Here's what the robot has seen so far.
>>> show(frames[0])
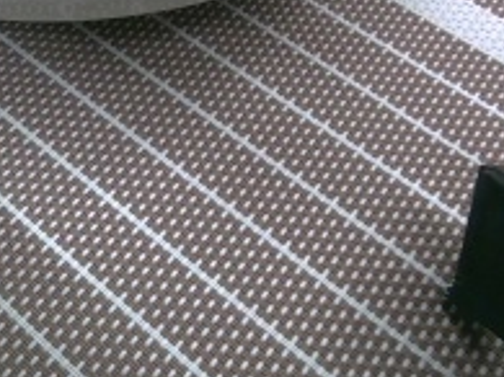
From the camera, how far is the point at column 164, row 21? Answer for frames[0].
0.118 m.
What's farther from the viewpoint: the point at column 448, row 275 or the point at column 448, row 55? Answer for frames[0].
The point at column 448, row 55.
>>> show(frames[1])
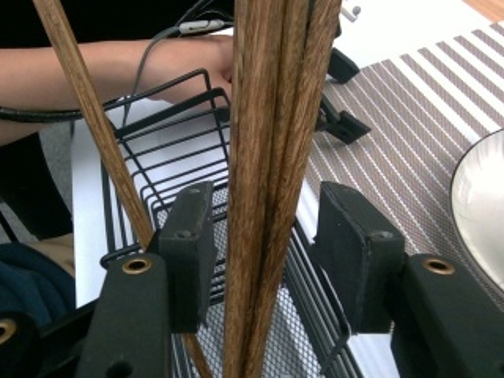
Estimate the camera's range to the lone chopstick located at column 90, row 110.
0.102 m.
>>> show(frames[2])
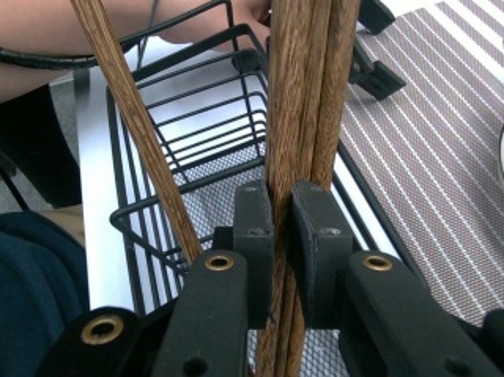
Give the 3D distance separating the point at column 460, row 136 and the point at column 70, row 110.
1.416 m.
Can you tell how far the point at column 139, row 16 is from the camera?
0.259 m.
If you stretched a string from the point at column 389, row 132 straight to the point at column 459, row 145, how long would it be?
0.052 m.
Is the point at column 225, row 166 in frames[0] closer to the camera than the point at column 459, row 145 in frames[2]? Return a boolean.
True
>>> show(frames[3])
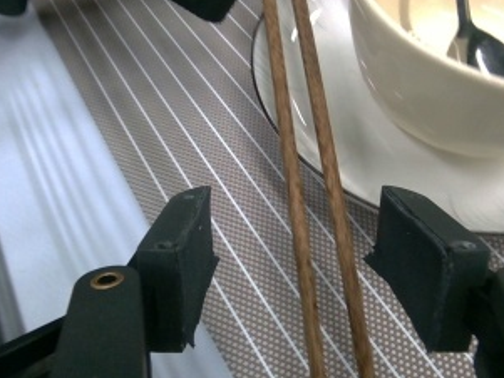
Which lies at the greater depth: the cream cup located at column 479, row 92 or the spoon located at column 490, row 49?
The spoon.
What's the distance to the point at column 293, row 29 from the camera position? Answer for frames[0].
0.122 m.
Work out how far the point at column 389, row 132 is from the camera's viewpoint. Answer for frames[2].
0.282 m.
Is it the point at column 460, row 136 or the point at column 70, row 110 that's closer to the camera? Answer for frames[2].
The point at column 460, row 136.
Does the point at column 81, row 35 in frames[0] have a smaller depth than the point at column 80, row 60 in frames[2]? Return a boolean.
True
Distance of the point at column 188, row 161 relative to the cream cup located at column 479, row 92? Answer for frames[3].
0.127 m.
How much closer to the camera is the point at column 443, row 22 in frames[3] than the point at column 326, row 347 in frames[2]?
0.028 m.
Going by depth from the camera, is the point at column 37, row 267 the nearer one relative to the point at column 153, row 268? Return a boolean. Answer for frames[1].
False
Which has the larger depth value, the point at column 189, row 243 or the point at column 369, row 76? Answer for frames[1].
The point at column 369, row 76.
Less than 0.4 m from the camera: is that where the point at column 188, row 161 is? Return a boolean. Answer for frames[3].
True
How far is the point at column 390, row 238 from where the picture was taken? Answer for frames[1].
0.074 m.
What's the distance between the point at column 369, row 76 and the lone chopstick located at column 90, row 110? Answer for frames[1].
0.346 m.
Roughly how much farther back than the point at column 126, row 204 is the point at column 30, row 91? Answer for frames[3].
0.043 m.
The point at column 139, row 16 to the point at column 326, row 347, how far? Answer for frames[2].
0.268 m.
